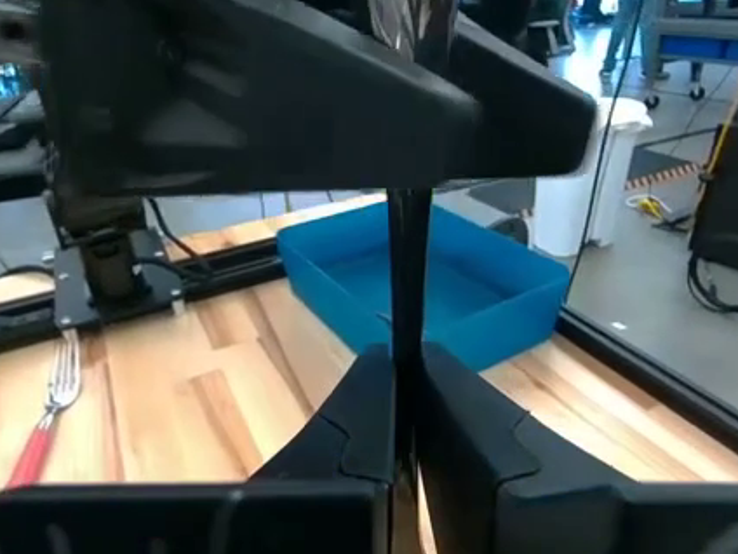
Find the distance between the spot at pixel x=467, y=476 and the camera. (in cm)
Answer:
The spot at pixel x=467, y=476 sits about 7 cm away.
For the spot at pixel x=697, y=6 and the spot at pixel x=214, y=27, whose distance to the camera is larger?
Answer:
That's the spot at pixel x=697, y=6.
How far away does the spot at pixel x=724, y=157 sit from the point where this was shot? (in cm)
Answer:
Roughly 210 cm from the viewpoint.
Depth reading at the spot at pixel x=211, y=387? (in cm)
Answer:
Depth: 49 cm.
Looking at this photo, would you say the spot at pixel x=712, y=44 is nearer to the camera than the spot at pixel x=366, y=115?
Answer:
no
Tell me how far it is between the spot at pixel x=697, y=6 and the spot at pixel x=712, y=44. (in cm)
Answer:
It comes to 27 cm.
